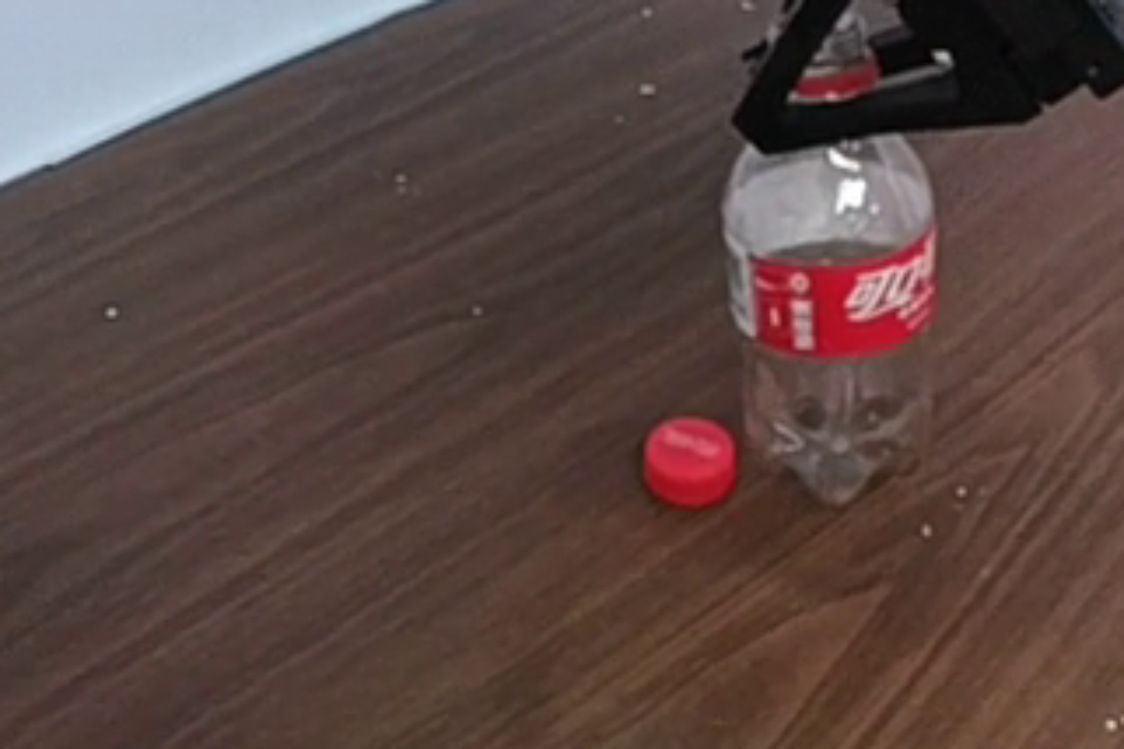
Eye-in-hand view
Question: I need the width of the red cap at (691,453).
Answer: approx. 0.030 meters

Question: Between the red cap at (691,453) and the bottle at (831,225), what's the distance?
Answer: approx. 0.100 meters

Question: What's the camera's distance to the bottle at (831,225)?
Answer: approx. 0.325 meters

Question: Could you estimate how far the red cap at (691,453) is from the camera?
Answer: approx. 0.386 meters

